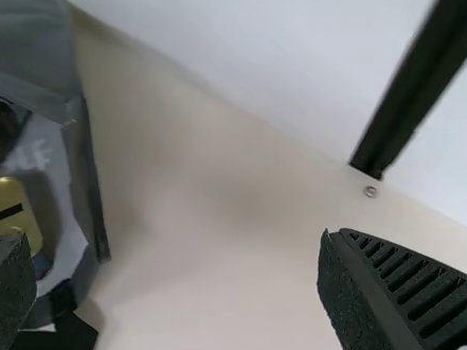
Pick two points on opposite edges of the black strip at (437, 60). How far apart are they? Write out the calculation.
Actual size ≈ 3.9 cm
Edge pixels: (413, 43), (455, 73)
Apparent size = √((455 - 413)² + (73 - 43)²) = 52 px
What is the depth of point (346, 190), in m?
0.447
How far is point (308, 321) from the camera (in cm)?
38.6
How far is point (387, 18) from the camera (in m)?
0.311
